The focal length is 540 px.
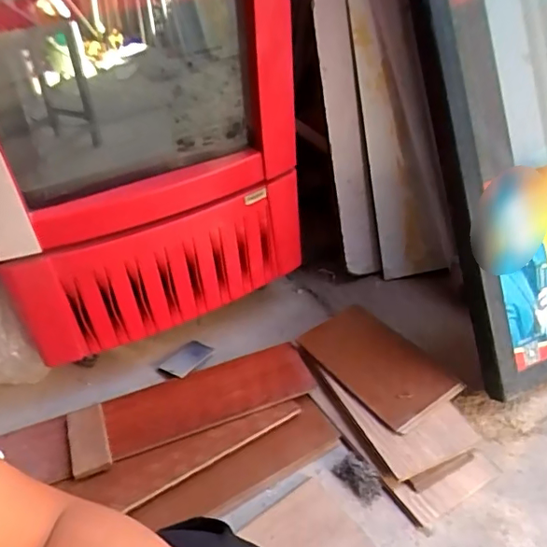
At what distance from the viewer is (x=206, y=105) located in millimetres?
897

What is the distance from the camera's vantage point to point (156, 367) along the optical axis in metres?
1.102

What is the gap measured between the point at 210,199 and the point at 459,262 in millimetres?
546

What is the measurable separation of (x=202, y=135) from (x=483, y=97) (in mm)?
529

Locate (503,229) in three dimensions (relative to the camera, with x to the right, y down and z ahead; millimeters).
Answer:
(376, -72, 879)

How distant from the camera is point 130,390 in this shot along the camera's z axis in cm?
105.7

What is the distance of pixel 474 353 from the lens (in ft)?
3.470

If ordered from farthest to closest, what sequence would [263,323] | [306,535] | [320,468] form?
[263,323] > [320,468] > [306,535]

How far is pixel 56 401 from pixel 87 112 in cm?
108.6

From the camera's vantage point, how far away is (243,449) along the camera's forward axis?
926mm

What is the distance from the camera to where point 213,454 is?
932 mm

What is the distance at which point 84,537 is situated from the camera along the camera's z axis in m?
0.290

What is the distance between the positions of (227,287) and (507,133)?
661 mm

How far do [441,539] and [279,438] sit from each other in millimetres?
299

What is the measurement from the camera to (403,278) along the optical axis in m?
1.220

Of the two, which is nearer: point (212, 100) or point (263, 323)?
point (212, 100)

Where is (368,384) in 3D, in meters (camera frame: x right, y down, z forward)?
(0.175, 0.204, 0.991)

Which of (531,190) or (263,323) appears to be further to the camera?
(263,323)

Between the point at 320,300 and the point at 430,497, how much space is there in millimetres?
521

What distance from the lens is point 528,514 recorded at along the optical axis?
0.836 meters

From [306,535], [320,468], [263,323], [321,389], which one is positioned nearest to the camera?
[306,535]

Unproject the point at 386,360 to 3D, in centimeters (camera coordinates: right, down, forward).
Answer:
(21.5, 16.5, 101.8)

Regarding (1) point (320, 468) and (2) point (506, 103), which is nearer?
(1) point (320, 468)
